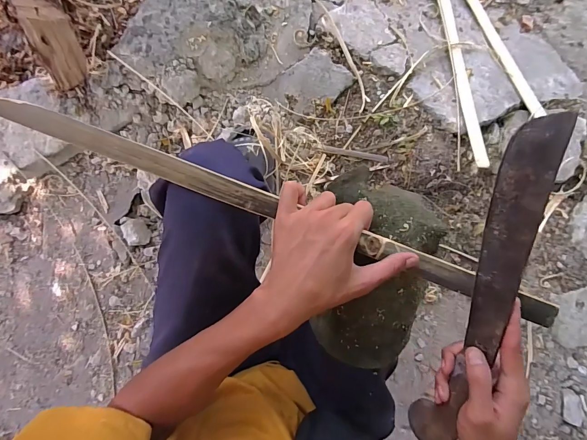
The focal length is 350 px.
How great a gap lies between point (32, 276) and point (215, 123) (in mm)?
692

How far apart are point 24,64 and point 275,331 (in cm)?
118.4

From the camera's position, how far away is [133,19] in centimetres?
84.9

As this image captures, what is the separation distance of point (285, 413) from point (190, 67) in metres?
0.787

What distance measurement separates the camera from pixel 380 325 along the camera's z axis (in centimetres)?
41.3

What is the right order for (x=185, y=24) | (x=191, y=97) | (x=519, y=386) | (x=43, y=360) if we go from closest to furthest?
1. (x=519, y=386)
2. (x=185, y=24)
3. (x=191, y=97)
4. (x=43, y=360)

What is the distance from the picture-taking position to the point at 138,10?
2.775 ft

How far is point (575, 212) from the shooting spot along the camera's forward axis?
90.4 centimetres

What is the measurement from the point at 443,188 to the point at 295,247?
70.1 cm

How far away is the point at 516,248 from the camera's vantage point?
320mm

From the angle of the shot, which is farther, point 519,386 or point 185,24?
point 185,24

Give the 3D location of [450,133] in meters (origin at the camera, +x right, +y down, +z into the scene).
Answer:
(0.406, -0.223, 0.889)

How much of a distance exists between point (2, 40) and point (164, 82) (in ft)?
2.210

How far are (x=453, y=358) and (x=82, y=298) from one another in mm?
990

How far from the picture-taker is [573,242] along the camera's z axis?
2.942 feet

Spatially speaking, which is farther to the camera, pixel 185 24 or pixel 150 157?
pixel 185 24

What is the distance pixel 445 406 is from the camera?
0.397 meters

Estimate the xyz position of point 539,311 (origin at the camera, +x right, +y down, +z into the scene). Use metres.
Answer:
(0.272, 0.101, 0.380)

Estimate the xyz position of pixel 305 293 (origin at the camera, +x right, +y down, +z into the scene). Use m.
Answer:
(0.011, 0.068, 0.322)

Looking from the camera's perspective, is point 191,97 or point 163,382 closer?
point 163,382

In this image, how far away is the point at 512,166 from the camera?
0.319m

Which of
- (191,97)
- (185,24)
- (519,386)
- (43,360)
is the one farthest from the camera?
(43,360)

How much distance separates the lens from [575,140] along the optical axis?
92.0cm
